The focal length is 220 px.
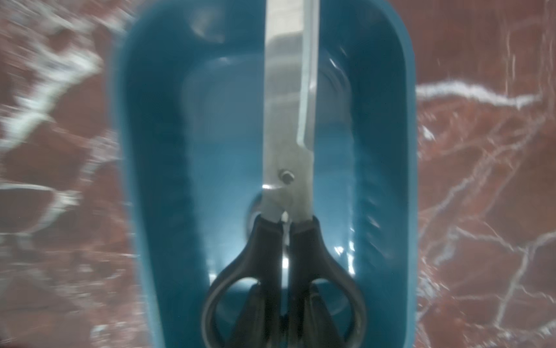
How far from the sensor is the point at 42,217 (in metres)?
0.194

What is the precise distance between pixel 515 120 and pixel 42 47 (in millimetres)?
401

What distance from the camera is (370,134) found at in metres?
0.164

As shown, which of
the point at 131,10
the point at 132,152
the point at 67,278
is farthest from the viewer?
the point at 67,278

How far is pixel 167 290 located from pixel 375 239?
0.154 meters

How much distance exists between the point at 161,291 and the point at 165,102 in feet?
0.392

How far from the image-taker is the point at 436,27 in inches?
6.99

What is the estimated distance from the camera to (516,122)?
19.0 cm

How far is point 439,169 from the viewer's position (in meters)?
0.195

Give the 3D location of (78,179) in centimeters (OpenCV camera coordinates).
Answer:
(-17.0, 0.4, 19.0)

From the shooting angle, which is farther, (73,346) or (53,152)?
(73,346)

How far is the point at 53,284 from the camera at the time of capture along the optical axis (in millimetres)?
203

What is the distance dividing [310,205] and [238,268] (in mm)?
35

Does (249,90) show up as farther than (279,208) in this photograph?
Yes

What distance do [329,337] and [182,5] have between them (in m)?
0.154

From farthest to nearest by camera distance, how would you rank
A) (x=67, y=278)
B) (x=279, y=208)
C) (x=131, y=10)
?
1. (x=67, y=278)
2. (x=131, y=10)
3. (x=279, y=208)

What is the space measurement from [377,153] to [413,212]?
0.045 m

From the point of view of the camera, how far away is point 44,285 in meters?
0.203

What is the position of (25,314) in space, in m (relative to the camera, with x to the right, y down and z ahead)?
(-0.231, 0.119, 0.207)

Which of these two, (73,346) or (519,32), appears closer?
(519,32)

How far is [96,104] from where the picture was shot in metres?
0.182

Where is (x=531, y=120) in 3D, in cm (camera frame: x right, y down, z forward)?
(22.7, -4.5, 19.0)

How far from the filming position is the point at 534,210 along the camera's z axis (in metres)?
0.202
